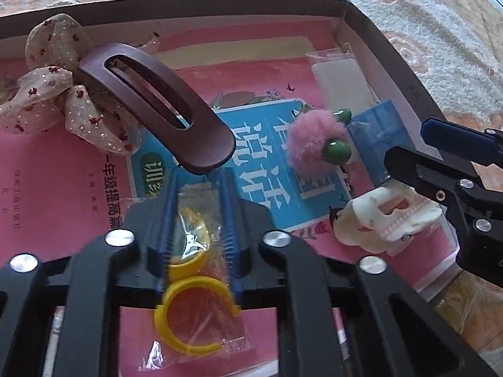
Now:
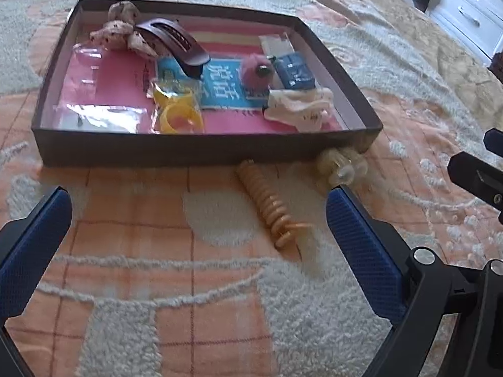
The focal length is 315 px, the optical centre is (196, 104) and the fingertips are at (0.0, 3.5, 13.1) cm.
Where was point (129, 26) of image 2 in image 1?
[66, 76]
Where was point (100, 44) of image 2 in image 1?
[13, 127]
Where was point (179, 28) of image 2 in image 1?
[159, 65]
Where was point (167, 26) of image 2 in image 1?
[135, 64]
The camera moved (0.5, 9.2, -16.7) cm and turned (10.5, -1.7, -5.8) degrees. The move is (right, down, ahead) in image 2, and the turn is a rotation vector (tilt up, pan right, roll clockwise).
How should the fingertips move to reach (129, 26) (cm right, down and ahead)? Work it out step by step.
In image 1: (66, 76)
Lens distortion: small
With the camera's turn undone = (66, 76) rotated by (-10.5, 1.7, 5.8) degrees = (78, 121)
Parallax in y = 121 - 26 = 95 px
Pixels from centre = 121 - 104 = 17 px
Depth = (focal length × move down - pixels from centre × move ahead) / parallax = (315 × 9.2 - 17 × (-16.7)) / 95 = (2898 - (-283.9)) / 95 = 3181.9 / 95 = 33.5 cm
Right of the camera ≈ -7.3 cm
Down from the camera ≈ -8.6 cm
From the fingertips = (right, down, depth) - fingertips = (-7.3, -8.6, 33.5) - (0.0, 3.5, 13.1) = (-7.3, -12.1, 20.4) cm
If I closed now, would that point be between the fingertips? no
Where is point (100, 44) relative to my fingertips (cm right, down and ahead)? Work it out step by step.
In image 1: (13, 127)
Lens distortion: large, but it has little effect on this depth
With the camera's turn undone = (13, 127) rotated by (-10.5, 1.7, 5.8) degrees = (17, 167)
Parallax in y = 167 - 44 = 123 px
Pixels from centre = 167 - 104 = 63 px
Depth = (focal length × move down - pixels from centre × move ahead) / parallax = (315 × 9.2 - 63 × (-16.7)) / 123 = (2898 - (-1052.1)) / 123 = 3950.1 / 123 = 32.1 cm
Right of the camera ≈ -10.2 cm
Down from the camera ≈ -6.4 cm
From the fingertips = (right, down, depth) - fingertips = (-10.2, -6.4, 32.1) - (0.0, 3.5, 13.1) = (-10.2, -9.9, 19.0) cm
If I closed now, would that point be between the fingertips? no
